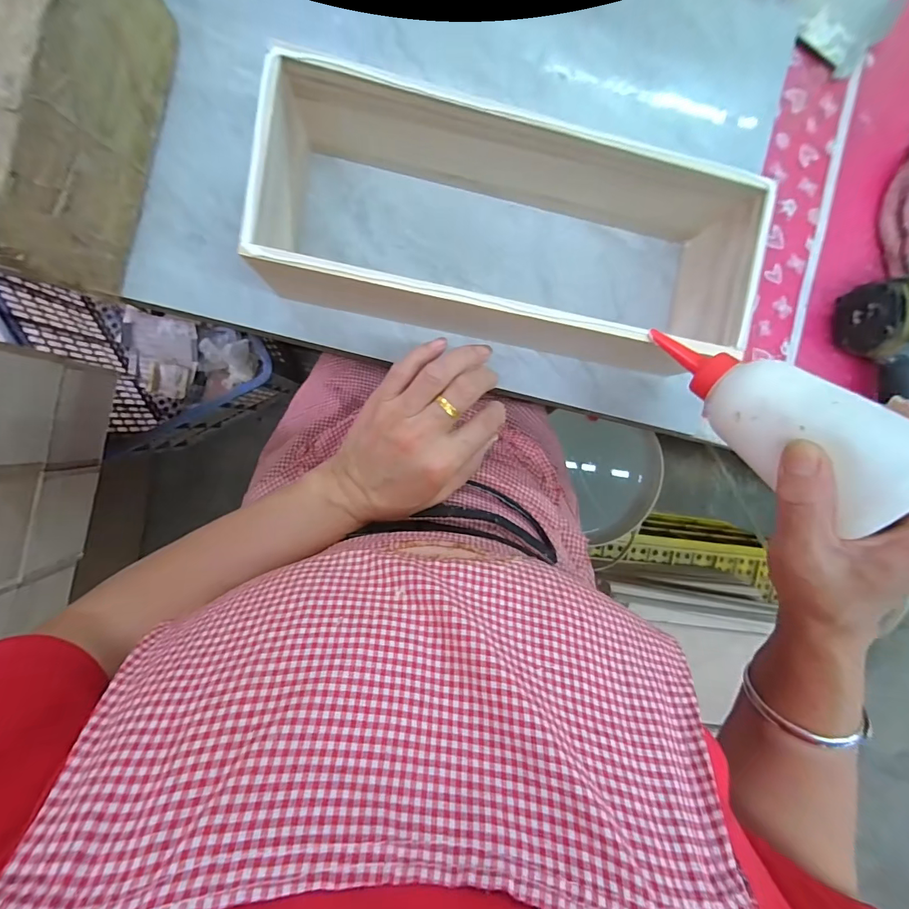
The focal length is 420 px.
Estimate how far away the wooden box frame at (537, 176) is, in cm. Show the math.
Opposite edges: (250, 162), (761, 277)
Physical span: about 38.9 cm
Span in pixels = sqrt((761 - 250)^2 + (277 - 162)^2) = 524 px
Depth = focal length * physical span / span in pixels = 420 * 38.9 / 524 = 31.2 cm
